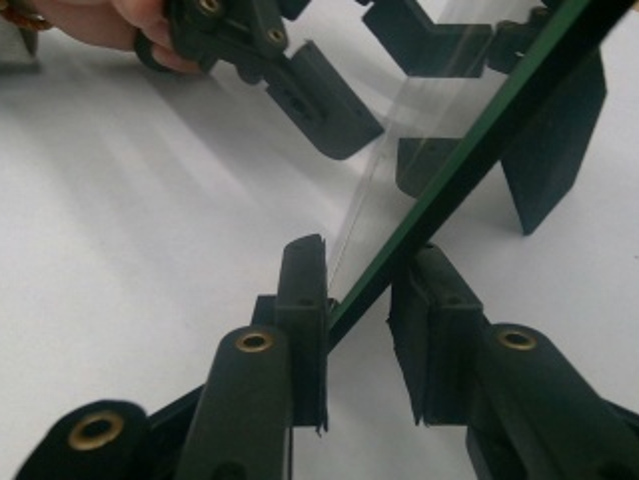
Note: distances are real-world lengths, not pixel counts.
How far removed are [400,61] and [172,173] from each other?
0.124 metres

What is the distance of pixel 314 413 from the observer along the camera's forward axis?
0.250 feet

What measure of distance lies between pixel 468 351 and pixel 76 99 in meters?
0.234

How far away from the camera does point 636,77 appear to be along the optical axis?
278mm

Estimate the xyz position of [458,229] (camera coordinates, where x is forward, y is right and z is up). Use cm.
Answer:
(18.5, 5.9, 0.5)

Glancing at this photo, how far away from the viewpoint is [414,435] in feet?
0.428

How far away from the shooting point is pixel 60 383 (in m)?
0.133

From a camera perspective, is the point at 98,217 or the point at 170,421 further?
the point at 98,217

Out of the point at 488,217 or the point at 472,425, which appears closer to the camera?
the point at 472,425

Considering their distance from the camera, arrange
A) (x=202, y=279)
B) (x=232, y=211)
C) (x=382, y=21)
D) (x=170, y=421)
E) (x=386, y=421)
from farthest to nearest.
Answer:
(x=382, y=21) → (x=232, y=211) → (x=202, y=279) → (x=386, y=421) → (x=170, y=421)

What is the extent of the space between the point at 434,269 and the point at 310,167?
0.418 ft

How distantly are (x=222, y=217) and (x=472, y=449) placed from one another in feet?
0.441

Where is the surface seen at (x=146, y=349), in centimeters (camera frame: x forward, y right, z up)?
(14.2, -5.7, -3.6)

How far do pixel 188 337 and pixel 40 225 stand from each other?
0.081m

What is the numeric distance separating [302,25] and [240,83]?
0.084 m

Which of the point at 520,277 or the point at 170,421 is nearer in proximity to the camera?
the point at 170,421

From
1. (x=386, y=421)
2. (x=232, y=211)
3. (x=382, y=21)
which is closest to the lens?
(x=386, y=421)

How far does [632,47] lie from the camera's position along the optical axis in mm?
306

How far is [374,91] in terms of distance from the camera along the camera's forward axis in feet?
0.817

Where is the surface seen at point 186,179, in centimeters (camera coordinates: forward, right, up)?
(19.4, -5.9, 2.7)

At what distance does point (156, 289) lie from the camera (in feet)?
0.515

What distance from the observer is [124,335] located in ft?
0.476

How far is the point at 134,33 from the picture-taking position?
210 mm
